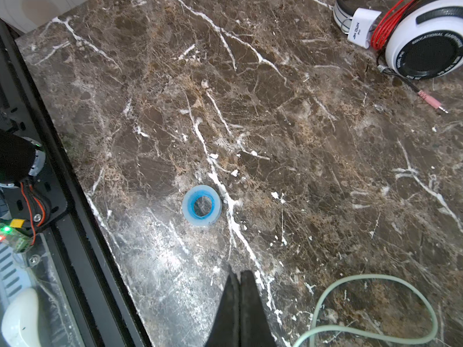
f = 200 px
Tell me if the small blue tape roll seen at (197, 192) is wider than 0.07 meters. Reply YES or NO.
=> NO.
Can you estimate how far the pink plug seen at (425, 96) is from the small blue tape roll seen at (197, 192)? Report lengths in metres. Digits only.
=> 0.360
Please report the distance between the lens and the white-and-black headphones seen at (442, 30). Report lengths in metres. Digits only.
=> 0.229
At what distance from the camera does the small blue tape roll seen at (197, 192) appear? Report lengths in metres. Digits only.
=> 0.253
